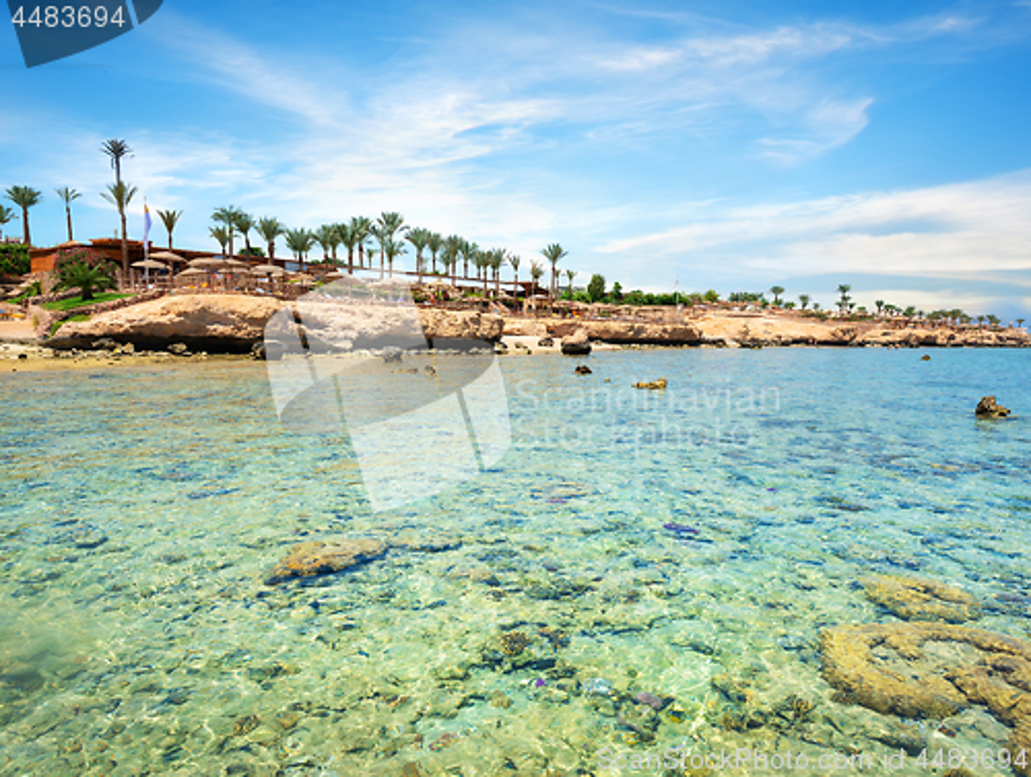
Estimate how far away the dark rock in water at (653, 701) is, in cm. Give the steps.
Edge pixels: (635, 695), (670, 703)
Real size ~ 24.1 cm
Size in the image = sqrt((670 - 635)**2 + (703 - 695)**2) = 36 px
Focal length ~ 520 px
Depth = focal length * real size / size in the image = 520 * 24.1 / 36 = 348.1 cm
